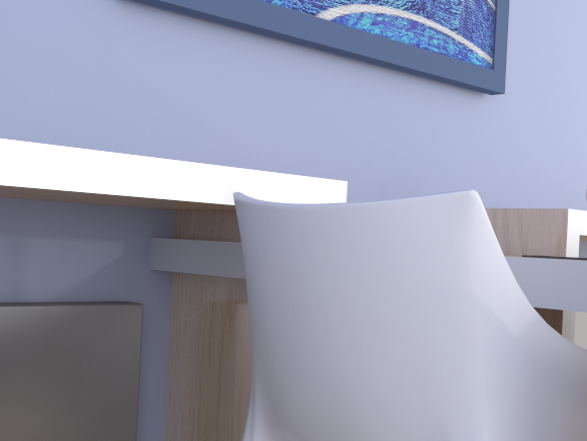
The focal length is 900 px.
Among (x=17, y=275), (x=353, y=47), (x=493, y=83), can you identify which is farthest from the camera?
(x=493, y=83)

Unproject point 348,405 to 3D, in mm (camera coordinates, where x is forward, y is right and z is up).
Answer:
(1104, 68, -229)

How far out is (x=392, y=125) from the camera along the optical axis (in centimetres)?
241

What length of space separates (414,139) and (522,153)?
53cm

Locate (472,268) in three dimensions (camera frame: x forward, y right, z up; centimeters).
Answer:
(100, 20, -5)

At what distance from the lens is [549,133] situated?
2910mm

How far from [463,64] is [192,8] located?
2.98ft

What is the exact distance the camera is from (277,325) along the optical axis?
46.8 inches

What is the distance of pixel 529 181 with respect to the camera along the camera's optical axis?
9.33 feet

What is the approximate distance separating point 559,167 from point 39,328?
1905mm

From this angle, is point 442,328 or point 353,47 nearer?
point 442,328

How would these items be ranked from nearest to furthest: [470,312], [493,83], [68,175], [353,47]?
[470,312] < [68,175] < [353,47] < [493,83]

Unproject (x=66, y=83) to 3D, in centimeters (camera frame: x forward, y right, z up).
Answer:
(178, -44, 26)

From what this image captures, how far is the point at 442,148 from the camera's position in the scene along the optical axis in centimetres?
254

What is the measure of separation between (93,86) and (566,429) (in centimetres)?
116

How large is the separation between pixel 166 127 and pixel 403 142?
0.76 m

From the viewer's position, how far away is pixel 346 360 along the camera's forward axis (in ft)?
3.58

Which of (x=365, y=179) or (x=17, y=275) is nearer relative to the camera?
(x=17, y=275)

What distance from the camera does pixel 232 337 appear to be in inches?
70.1

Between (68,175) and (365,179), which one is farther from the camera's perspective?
(365,179)

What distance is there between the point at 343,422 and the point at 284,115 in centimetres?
115

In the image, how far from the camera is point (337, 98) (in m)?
2.27

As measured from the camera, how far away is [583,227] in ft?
7.22
